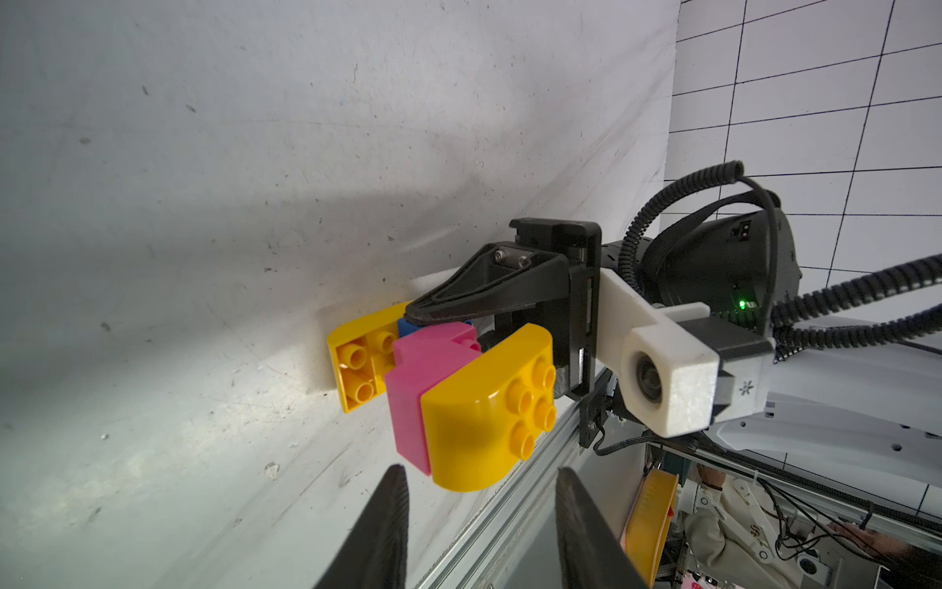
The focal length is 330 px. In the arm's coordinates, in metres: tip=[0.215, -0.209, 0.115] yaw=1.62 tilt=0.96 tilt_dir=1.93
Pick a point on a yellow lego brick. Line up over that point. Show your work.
Yellow lego brick: at (488, 410)
Where the gripper would land: (455, 464)
Offset right in the image ≈ 0.007 m
Offset up in the image ≈ 0.017 m
Image right, in the arm's axes = (cos(yaw), sin(yaw)) = (cos(1.62), sin(1.62)) = (-0.049, 0.999)
Image up, in the arm's axes = (-sin(yaw), cos(yaw)) = (-0.999, -0.049)
Move = offset right × image right + offset up × image up = 0.007 × (-0.049, 0.999) + 0.017 × (-0.999, -0.049) = (-0.017, 0.006) m
New position = tip + move = (0.215, -0.209) + (-0.017, 0.006) = (0.198, -0.203) m
Distance to move = √((-0.017)² + 0.006²) = 0.018 m
Already lined up (within 0.02 m)? 0.018 < 0.02, so yes
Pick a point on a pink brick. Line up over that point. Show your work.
Pink brick: at (439, 348)
Where the gripper would land: (455, 464)
Offset right in the image ≈ 0.023 m, after correcting for the viewing angle (in raw pixels, the point is left of the landing spot)
Offset up in the image ≈ 0.022 m
Image right, in the arm's axes = (cos(yaw), sin(yaw)) = (cos(1.62), sin(1.62)) = (-0.049, 0.999)
Image up, in the arm's axes = (-sin(yaw), cos(yaw)) = (-0.999, -0.049)
Move = offset right × image right + offset up × image up = 0.023 × (-0.049, 0.999) + 0.022 × (-0.999, -0.049) = (-0.023, 0.022) m
New position = tip + move = (0.215, -0.209) + (-0.023, 0.022) = (0.192, -0.187) m
Distance to move = √((-0.023)² + 0.022²) = 0.032 m
Already lined up (within 0.02 m)? 0.032 ≥ 0.02, so no
